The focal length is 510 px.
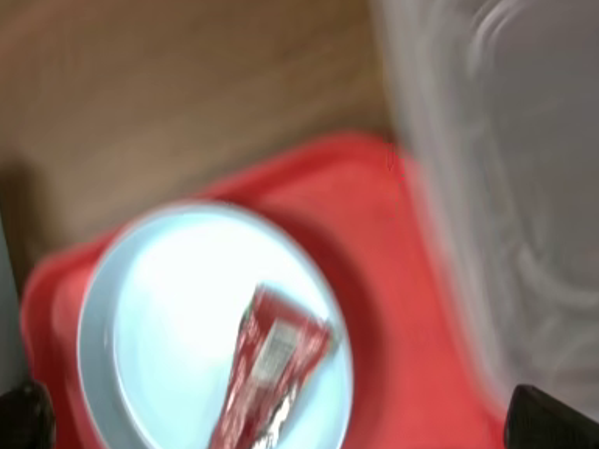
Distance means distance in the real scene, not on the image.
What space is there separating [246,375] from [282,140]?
0.13 meters

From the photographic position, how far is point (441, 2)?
25.8 centimetres

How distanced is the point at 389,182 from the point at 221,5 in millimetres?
154

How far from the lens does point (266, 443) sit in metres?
0.28

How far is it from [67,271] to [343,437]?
0.22m

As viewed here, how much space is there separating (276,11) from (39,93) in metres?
0.20

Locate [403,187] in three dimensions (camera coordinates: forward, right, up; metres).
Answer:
(0.260, 0.053, 0.019)

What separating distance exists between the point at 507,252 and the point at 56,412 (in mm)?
311

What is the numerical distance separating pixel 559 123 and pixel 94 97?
0.29 metres

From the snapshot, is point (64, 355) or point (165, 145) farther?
point (64, 355)

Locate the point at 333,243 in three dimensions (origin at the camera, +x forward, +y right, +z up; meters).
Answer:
(0.278, 0.018, -0.010)

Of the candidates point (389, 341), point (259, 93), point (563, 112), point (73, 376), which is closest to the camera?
point (563, 112)

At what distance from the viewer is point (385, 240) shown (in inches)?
10.51

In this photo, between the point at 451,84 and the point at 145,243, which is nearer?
the point at 451,84

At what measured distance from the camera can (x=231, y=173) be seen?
0.31 meters

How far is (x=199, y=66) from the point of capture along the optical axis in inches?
12.37

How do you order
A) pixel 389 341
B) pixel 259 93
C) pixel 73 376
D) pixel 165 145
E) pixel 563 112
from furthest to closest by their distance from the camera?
pixel 73 376
pixel 165 145
pixel 259 93
pixel 389 341
pixel 563 112

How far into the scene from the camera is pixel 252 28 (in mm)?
300

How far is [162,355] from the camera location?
12.44 inches

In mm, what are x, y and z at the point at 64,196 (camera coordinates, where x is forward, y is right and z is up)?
(359, -171, 20)

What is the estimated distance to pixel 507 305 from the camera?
23.9 cm

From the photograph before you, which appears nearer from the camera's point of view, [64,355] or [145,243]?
[145,243]

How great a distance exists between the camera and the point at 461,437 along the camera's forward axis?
253 millimetres
